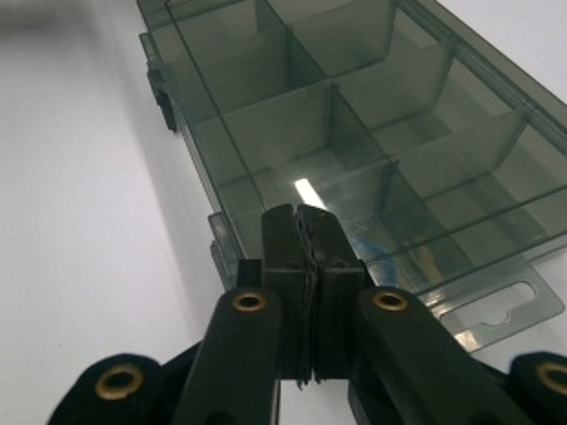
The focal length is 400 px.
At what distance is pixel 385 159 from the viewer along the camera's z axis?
148mm

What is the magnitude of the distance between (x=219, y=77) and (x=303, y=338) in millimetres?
160

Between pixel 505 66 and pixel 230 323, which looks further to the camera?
pixel 505 66

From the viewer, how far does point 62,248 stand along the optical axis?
18.3cm

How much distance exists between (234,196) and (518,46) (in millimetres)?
213

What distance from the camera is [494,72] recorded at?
17.3cm

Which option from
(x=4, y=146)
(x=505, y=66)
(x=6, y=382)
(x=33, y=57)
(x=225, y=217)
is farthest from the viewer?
(x=33, y=57)

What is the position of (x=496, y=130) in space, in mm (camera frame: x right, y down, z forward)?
(84, -33, 162)

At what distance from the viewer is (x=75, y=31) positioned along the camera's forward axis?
0.911ft

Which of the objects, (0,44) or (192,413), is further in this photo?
(0,44)

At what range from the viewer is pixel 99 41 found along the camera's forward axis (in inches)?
10.63

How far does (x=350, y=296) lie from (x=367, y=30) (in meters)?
0.18

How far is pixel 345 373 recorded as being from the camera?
8.1cm

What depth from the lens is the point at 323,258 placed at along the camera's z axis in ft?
0.27

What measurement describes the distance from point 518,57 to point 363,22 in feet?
0.32

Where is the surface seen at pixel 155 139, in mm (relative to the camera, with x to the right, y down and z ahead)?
(-71, -41, 217)

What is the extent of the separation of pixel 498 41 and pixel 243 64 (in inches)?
6.26

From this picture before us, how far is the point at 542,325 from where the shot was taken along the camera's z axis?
157 mm

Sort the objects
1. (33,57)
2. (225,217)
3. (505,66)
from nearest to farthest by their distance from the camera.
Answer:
(225,217)
(505,66)
(33,57)

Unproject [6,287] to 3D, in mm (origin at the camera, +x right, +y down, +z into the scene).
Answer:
(-127, 34, 173)

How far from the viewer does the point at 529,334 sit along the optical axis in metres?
0.15

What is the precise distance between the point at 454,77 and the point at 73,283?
202mm

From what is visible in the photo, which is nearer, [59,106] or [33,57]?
[59,106]
